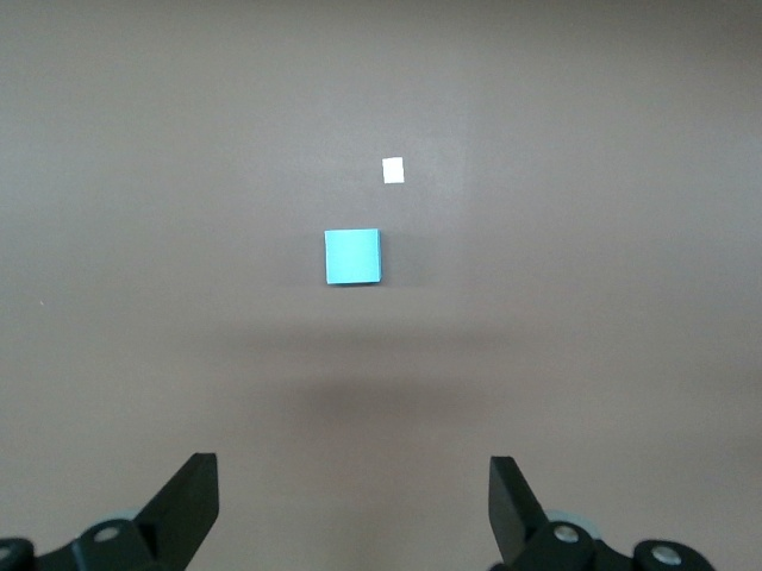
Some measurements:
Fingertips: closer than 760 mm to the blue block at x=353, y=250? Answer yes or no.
yes
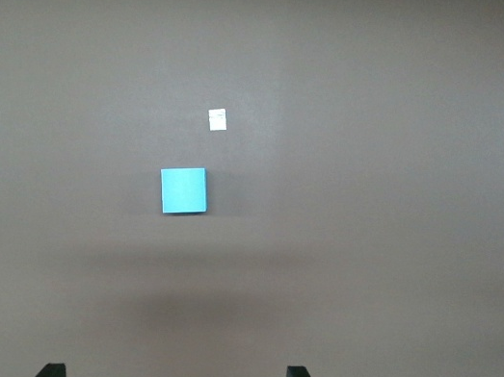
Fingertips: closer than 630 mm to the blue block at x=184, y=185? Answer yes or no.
yes
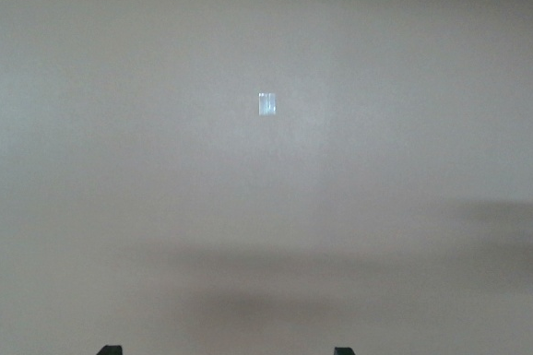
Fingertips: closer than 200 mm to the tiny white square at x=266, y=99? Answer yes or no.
no
